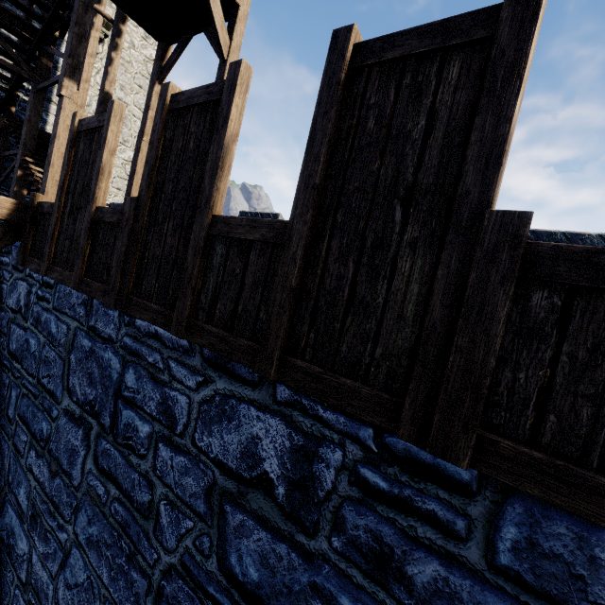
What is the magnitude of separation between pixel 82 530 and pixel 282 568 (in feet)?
8.37

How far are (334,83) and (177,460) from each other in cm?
292

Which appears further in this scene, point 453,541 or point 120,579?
point 120,579

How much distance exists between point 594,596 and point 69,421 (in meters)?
4.41

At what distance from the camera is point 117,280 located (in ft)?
9.66

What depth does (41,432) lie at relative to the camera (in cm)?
382

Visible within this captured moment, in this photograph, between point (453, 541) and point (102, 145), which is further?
point (102, 145)

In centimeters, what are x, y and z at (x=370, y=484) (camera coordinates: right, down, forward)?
(36, 96, 160)

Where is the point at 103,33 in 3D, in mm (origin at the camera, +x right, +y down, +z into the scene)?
(-8289, -11204, 12602)

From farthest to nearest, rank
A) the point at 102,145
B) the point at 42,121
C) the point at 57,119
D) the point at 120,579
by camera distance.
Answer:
the point at 42,121 → the point at 57,119 → the point at 102,145 → the point at 120,579

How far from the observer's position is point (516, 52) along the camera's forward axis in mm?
1345

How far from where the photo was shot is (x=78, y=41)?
270 inches

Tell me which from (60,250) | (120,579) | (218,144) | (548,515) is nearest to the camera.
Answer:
(548,515)

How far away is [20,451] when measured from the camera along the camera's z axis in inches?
162

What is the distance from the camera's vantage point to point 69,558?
3156 millimetres

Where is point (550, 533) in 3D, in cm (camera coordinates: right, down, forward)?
(99, 92, 120)

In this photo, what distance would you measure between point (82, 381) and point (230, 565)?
2.54 m

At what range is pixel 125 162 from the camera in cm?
1461

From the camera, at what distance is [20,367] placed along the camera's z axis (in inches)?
174

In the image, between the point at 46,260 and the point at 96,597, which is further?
the point at 46,260

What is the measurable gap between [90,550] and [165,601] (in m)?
1.21

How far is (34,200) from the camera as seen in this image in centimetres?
448

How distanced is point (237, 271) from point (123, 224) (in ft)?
5.32
